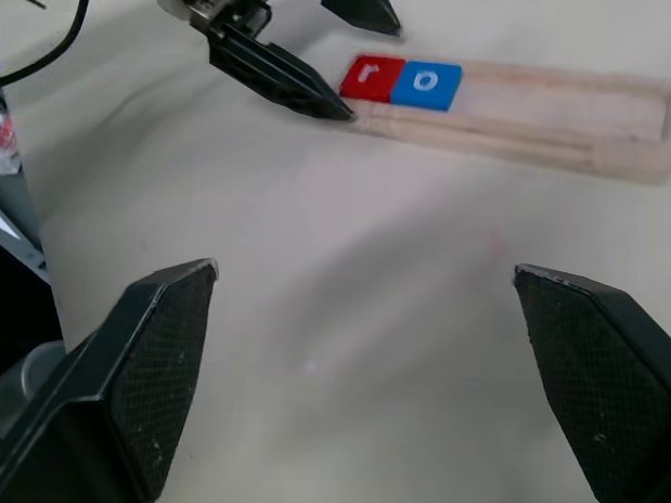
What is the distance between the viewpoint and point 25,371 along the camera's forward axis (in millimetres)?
327

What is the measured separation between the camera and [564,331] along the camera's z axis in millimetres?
81

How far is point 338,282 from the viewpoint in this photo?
0.18m

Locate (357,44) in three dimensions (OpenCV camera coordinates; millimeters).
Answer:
(13, -125, 258)

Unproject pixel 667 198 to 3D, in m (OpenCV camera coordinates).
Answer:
(0.130, -0.021, 0.168)

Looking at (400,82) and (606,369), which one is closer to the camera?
(606,369)

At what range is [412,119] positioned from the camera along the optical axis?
21.7 cm

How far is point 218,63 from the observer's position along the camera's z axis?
0.23 meters

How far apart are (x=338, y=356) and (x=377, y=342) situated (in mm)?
16

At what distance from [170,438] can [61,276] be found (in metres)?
0.20

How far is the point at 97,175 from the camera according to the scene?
0.27m

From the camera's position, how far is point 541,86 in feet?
0.69

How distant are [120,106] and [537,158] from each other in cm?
26.7

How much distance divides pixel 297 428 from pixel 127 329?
106mm

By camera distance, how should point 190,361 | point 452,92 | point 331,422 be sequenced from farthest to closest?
point 452,92 > point 331,422 > point 190,361

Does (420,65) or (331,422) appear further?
(420,65)

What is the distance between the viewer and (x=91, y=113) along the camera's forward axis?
0.983 feet

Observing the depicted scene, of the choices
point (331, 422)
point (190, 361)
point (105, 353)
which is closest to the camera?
point (105, 353)

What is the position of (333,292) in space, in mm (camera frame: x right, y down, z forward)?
(-1, 17, 182)

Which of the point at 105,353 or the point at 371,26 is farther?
the point at 371,26

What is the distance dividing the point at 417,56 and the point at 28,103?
30.0 cm

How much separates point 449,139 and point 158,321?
0.574 feet

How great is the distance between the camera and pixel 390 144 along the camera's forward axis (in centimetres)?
21.0
